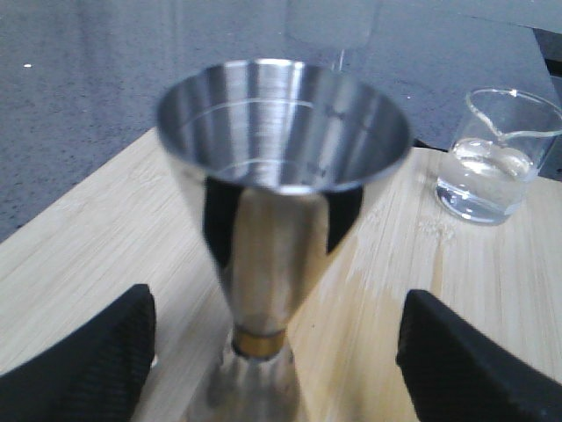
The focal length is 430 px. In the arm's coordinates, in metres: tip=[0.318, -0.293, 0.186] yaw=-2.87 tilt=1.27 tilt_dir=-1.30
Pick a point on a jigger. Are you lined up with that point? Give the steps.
Jigger: at (284, 149)
Spot straight below the gripper: (277, 344)
Error right in the image ≈ -0.002 m
Error up in the image ≈ 0.011 m
Image right, in the arm's axes = (cos(yaw), sin(yaw)) = (cos(-2.87), sin(-2.87)) = (-0.963, -0.268)
Image up, in the arm's axes = (-sin(yaw), cos(yaw)) = (0.268, -0.963)
Move = error right · image right + error up · image up = -0.002 · (-0.963, -0.268) + 0.011 · (0.268, -0.963) = (0.005, -0.010) m
Target = tip + move = (0.318, -0.293) + (0.005, -0.010) = (0.323, -0.303) m
Distance to move = √(0.005² + (-0.010)²) = 0.011 m
Lined up (within 0.02 m)? 0.011 < 0.02, so yes
